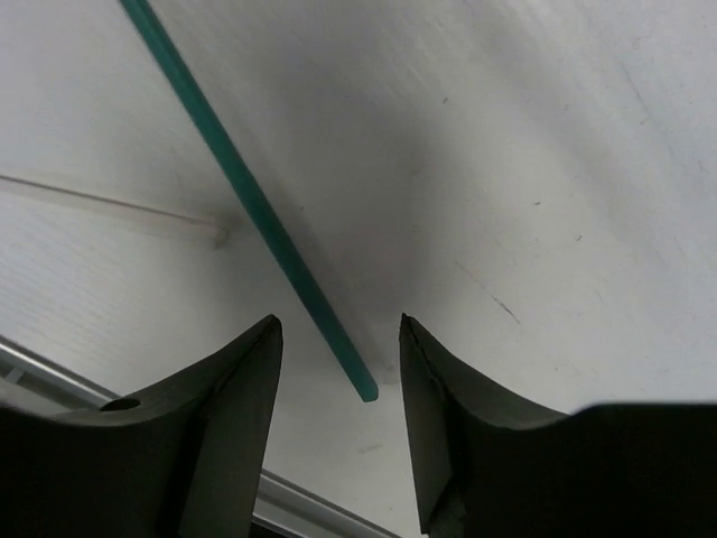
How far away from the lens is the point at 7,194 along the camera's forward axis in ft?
0.440

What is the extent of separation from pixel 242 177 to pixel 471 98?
6.6 cm

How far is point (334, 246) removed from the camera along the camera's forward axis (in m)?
0.140

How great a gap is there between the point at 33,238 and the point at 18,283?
2.6 cm

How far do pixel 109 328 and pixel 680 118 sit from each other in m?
0.200

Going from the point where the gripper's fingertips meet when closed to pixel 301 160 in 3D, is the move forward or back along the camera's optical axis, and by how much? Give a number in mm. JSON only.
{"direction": "back", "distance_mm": 27}

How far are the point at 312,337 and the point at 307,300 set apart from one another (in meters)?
0.019

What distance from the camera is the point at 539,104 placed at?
0.359 feet

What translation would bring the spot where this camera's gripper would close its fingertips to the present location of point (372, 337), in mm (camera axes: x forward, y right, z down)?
(17, 11, 7)

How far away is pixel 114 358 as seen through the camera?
0.601 feet

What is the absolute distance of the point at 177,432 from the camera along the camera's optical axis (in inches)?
2.42

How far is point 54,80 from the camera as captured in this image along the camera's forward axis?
0.366 ft

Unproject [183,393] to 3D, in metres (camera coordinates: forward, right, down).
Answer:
(0.080, -0.032, 0.022)

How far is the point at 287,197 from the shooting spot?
5.11 inches

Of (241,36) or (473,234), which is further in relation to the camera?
(473,234)

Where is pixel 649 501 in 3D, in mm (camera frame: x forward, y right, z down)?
(29, 20, 15)

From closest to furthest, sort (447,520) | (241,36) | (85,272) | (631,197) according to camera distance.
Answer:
(447,520) < (241,36) < (631,197) < (85,272)

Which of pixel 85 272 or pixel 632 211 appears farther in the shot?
pixel 85 272

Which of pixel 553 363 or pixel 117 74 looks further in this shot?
pixel 553 363

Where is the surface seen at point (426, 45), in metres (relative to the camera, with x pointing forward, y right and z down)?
(0.102, 0.016, -0.054)

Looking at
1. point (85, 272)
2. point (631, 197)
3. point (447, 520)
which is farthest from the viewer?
point (85, 272)

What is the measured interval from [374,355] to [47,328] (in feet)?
0.430

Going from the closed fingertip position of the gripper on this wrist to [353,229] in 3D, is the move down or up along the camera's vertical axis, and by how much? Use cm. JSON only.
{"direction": "up", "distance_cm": 3.1}

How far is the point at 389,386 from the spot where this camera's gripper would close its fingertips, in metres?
0.050

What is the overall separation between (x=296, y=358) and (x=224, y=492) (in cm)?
9.4

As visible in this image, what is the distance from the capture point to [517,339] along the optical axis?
163mm

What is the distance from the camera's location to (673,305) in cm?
14.9
